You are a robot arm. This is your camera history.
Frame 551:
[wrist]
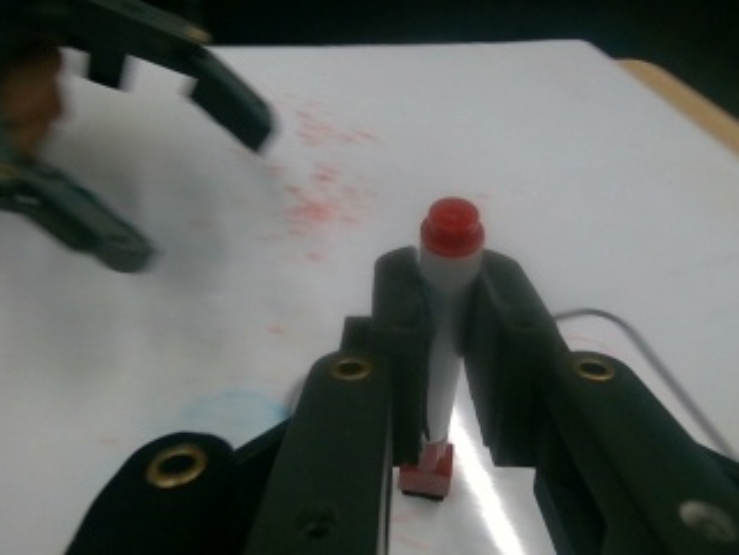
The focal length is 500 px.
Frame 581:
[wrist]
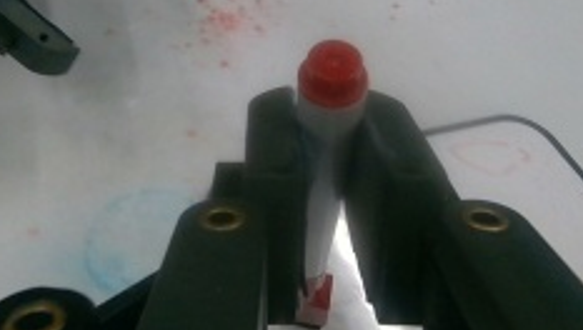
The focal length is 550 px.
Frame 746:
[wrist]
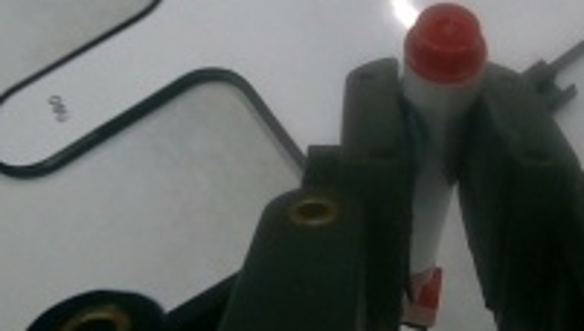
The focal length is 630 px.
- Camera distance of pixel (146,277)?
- about 8.8 inches
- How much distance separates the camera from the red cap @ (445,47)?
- about 3.3 inches
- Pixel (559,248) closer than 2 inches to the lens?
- nope
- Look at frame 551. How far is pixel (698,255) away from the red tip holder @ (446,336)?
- about 9.9 inches
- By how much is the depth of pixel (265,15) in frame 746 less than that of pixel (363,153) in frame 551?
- 1.8 inches
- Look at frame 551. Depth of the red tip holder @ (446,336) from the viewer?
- about 3.8 inches
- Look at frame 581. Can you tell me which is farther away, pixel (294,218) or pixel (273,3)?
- pixel (273,3)
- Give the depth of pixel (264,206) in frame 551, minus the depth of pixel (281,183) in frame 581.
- 7.1 inches
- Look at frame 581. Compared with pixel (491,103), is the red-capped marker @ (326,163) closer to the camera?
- yep
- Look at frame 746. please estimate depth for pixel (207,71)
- about 9.7 inches
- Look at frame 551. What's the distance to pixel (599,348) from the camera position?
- about 8.5 inches
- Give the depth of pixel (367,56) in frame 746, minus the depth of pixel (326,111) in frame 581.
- 5.9 inches
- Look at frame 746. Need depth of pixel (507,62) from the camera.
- about 9.0 inches
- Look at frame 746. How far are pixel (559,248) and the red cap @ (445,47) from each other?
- about 1.2 inches
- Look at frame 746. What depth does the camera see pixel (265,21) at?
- about 10.0 inches
